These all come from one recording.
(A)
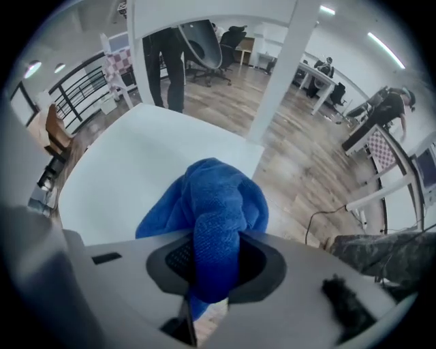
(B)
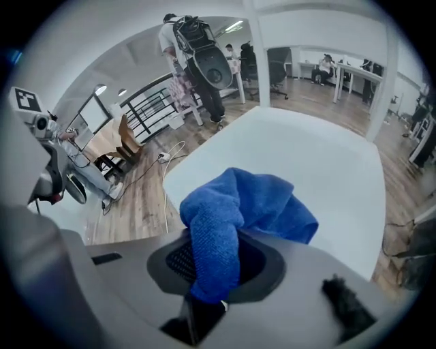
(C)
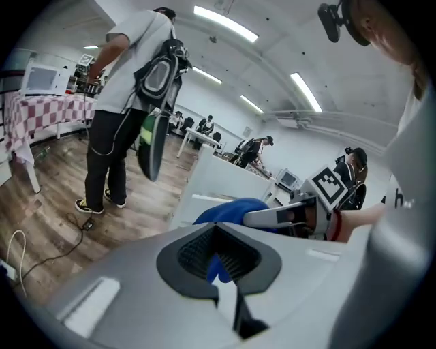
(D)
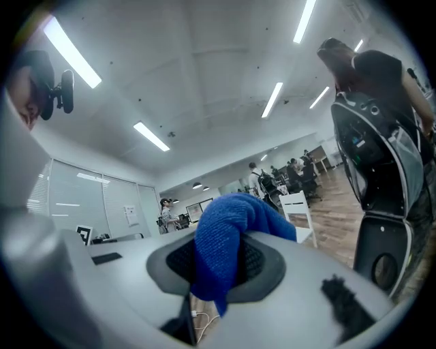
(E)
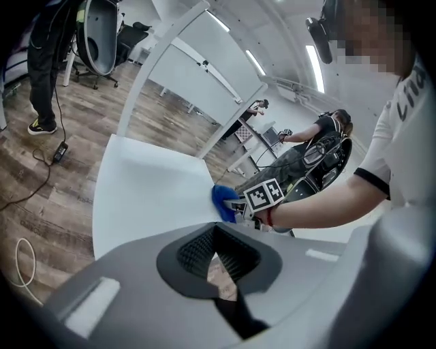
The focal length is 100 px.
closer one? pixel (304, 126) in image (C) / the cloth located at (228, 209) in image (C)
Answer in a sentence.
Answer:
It's the cloth located at (228, 209) in image (C).
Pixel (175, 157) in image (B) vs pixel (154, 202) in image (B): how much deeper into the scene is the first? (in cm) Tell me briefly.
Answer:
About 31.2 cm further away.
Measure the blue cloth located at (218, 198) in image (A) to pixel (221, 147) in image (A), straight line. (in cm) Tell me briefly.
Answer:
Roughly 12.4 cm.
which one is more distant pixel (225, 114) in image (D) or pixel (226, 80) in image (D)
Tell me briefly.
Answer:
Probably pixel (225, 114) in image (D).
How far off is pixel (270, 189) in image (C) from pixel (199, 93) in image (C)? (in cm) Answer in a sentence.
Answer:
It's about 540.6 cm.
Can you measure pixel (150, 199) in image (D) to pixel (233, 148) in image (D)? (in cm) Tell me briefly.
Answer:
roughly 340.6 cm
